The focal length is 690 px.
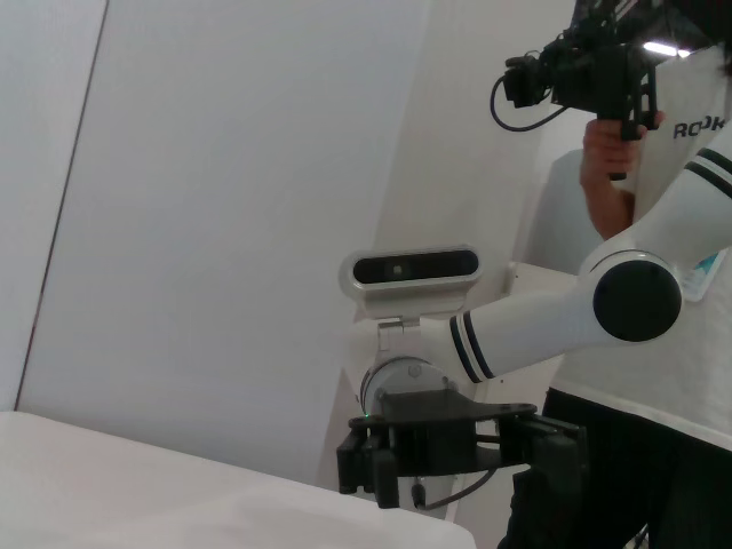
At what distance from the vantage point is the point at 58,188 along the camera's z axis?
0.874 meters

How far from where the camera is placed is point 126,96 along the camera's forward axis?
0.893m

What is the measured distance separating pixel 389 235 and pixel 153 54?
90.7 centimetres

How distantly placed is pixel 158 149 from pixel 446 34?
3.551 feet

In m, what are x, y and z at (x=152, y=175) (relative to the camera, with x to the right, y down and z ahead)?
(-0.265, -0.132, 0.902)

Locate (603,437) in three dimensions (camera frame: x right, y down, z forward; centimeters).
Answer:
(38.7, 25.3, 110.9)

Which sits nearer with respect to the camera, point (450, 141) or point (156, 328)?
point (156, 328)

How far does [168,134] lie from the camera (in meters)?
0.901

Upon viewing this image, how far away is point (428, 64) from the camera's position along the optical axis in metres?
1.758

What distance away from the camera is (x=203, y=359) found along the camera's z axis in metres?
0.921

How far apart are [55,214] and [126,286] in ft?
0.406

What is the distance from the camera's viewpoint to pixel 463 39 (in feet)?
5.781

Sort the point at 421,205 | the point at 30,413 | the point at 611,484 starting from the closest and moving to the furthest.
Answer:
the point at 30,413 < the point at 611,484 < the point at 421,205

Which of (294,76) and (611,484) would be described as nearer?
(294,76)

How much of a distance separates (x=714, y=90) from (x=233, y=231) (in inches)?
31.30

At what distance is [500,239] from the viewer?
1761 mm

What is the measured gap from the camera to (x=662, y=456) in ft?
3.431

